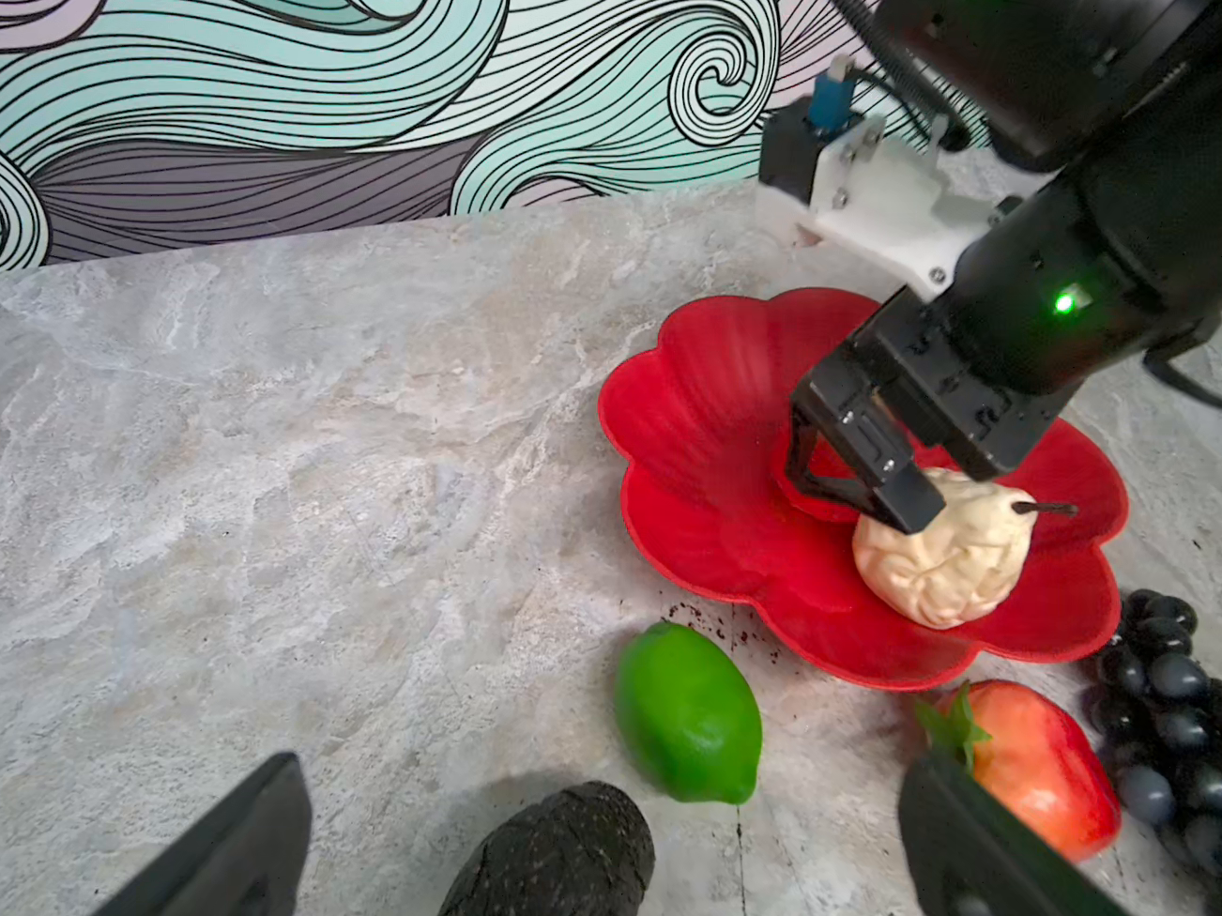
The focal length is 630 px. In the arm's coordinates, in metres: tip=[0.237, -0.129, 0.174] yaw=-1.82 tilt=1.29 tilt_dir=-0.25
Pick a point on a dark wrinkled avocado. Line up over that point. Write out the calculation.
Dark wrinkled avocado: at (543, 875)
Where the gripper would land: below the picture
Gap right in the picture ≈ -0.014 m
Gap up in the picture ≈ 0.016 m
Picture right, in the arm's axes = (cos(yaw), sin(yaw)) = (cos(-1.82), sin(-1.82)) = (-0.247, -0.969)
Picture up, in the arm's axes = (-sin(yaw), cos(yaw)) = (0.969, -0.247)
Move = gap right × picture right + gap up × picture up = -0.014 × (-0.247, -0.969) + 0.016 × (0.969, -0.247) = (0.019, 0.010) m
New position = tip + move = (0.237, -0.129) + (0.019, 0.010) = (0.256, -0.119) m
Length of the move = √(0.019² + 0.010²) = 0.021 m
Lined up before the move (within 0.02 m)? 0.021 ≥ 0.02, so no
